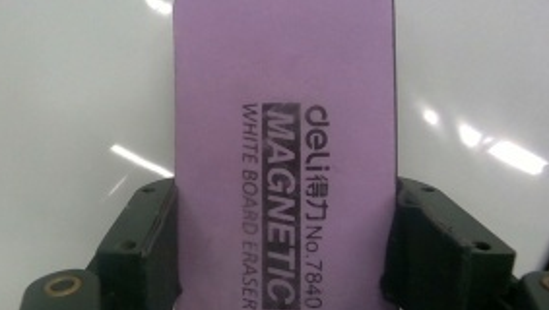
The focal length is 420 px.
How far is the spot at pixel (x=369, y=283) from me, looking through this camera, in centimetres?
~9.0cm
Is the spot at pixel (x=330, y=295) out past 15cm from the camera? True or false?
False
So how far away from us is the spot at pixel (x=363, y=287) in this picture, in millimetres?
~90mm
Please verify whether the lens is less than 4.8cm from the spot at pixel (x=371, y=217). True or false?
False
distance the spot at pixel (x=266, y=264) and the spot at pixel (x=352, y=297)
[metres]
~0.020m
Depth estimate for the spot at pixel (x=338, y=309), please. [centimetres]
~9.1cm
